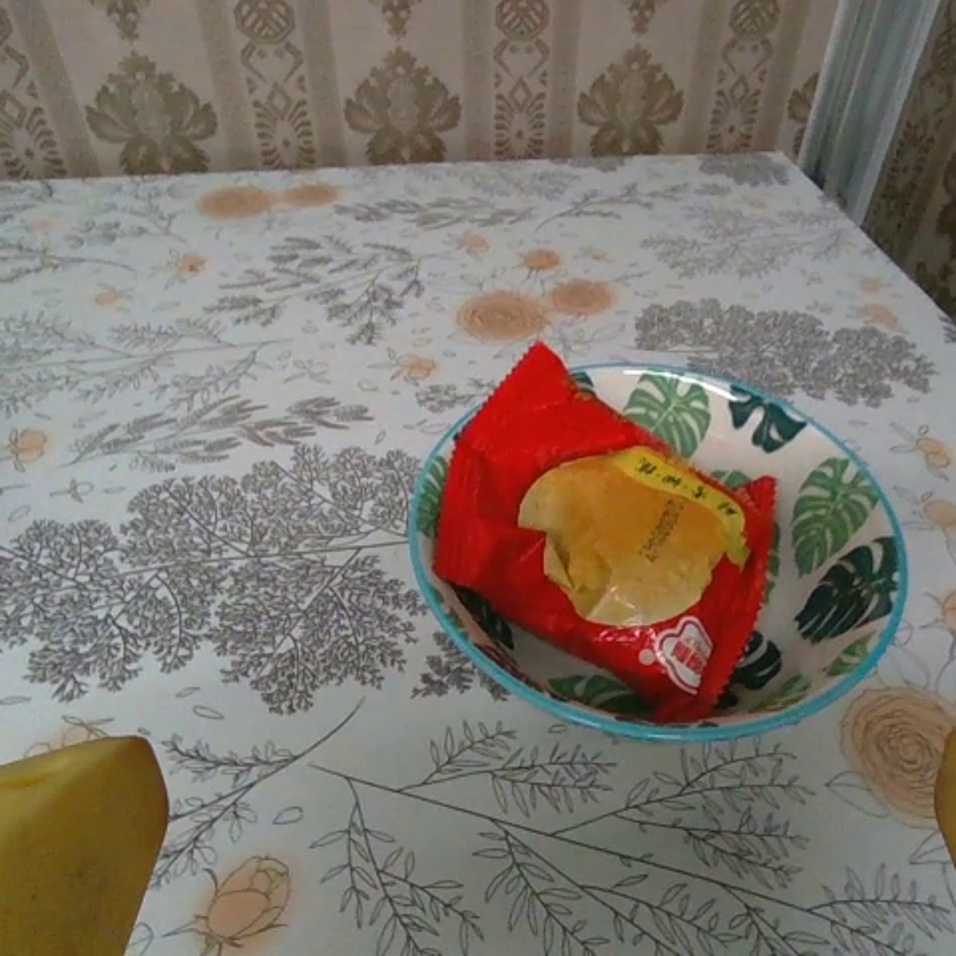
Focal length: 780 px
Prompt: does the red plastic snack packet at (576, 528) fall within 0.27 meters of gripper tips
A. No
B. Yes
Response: B

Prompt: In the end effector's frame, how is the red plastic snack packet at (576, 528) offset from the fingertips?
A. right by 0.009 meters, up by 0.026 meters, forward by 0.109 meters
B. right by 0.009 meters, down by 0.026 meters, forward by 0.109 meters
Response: B

